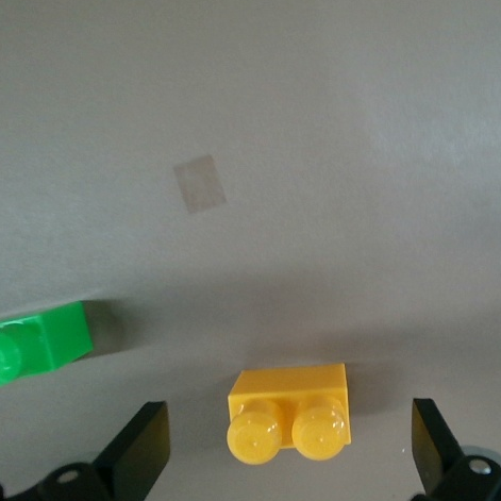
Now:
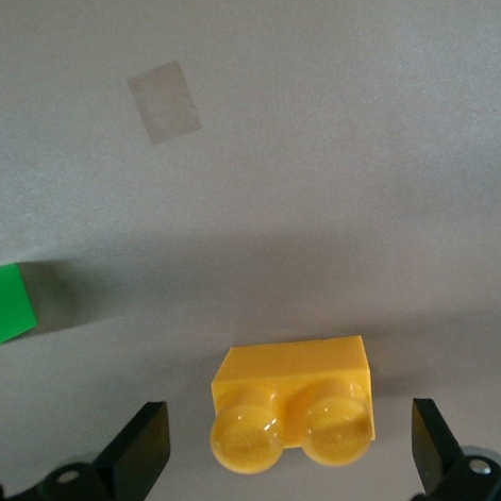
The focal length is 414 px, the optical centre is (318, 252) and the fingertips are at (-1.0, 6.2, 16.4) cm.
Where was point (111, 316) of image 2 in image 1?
[150, 343]
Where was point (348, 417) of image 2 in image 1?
[329, 423]
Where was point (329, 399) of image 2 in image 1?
[315, 410]
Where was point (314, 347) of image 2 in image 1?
[306, 371]
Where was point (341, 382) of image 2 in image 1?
[326, 397]
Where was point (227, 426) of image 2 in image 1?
[239, 428]
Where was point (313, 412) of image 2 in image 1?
[303, 419]
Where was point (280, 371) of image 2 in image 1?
[279, 389]
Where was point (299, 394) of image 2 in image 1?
[293, 406]
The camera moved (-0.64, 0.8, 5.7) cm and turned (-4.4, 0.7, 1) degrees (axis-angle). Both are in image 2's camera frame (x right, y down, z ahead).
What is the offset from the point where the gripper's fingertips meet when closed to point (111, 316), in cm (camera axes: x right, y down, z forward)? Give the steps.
In image 1: (150, 343)
Lens distortion: small
Without the rotation = (150, 343) rotated by (4.4, -0.7, -1) degrees = (148, 313)
Shift in x = 148 - 111 = 37 px
Pixels from centre = 148 - 318 = -170 px
Depth = (focal length × move right - pixels from centre × move ahead) / shift = (414 × (-0.64) - (-170) × 5.7) / 37 = (-264.96 - (-969)) / 37 = 704.04 / 37 = 19.0 cm
Right of the camera = (x - centre x) × depth / focal length = (111 - 318) × 19.0 / 414 = -9.5 cm
Down from the camera = (y - centre y) × depth / focal length = (316 - 252) × 19.0 / 414 = 2.9 cm
From the fingertips = (right, down, depth) - fingertips = (-9.5, 2.9, 19.0) - (-1.0, 6.2, 16.4) = (-8.5, -3.3, 2.6) cm
Between the fingers? no
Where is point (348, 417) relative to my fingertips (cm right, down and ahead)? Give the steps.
In image 1: (329, 423)
Lens distortion: small
Without the rotation = (329, 423) rotated by (4.4, -0.7, -1) degrees = (326, 387)
Shift in y = 387 - 417 = -30 px
Pixels from centre = 387 - 252 = 135 px
Depth = (focal length × move down - pixels from centre × move ahead) / shift = (414 × 0.8 - 135 × 5.7) / (-30) = (331.2 - 769.5) / (-30) = -438.3 / (-30) = 14.6 cm
Right of the camera = (x - centre x) × depth / focal length = (348 - 318) × 14.6 / 414 = 1.1 cm
Down from the camera = (y - centre y) × depth / focal length = (417 - 252) × 14.6 / 414 = 5.8 cm
From the fingertips = (right, down, depth) - fingertips = (1.1, 5.8, 14.6) - (-1.0, 6.2, 16.4) = (2.1, -0.4, -1.8) cm
Between the fingers? maybe
